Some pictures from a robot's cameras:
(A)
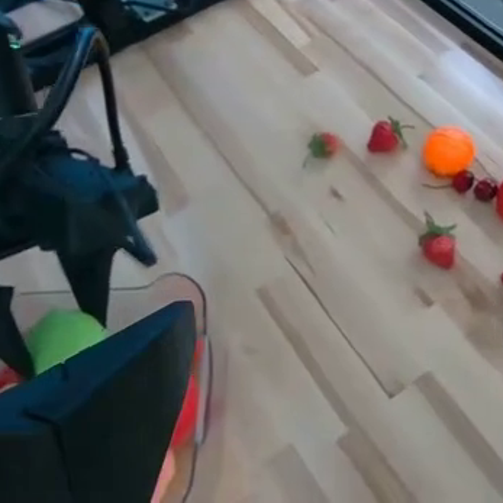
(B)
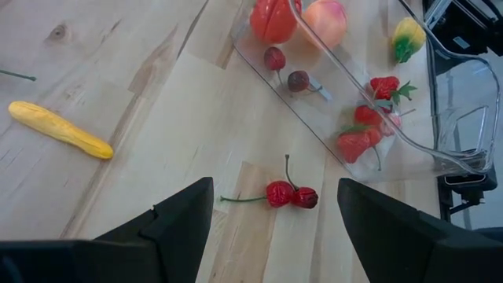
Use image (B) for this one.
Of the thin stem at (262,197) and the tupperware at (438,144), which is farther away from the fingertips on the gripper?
the tupperware
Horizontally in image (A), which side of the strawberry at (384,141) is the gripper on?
left
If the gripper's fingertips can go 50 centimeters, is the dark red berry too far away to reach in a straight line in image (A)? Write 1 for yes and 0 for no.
0
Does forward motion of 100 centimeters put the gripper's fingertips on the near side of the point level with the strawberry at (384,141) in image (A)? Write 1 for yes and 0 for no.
0
